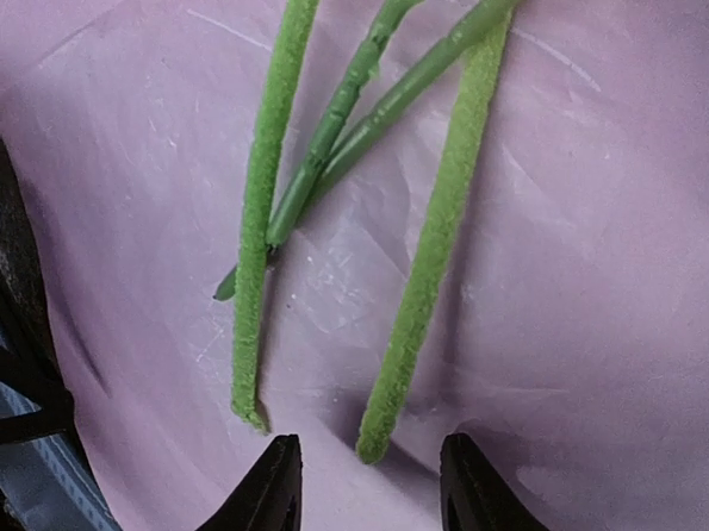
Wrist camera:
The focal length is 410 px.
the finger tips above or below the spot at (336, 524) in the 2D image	above
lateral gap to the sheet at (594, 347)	right: 4.8 centimeters
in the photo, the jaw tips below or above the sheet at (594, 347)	below
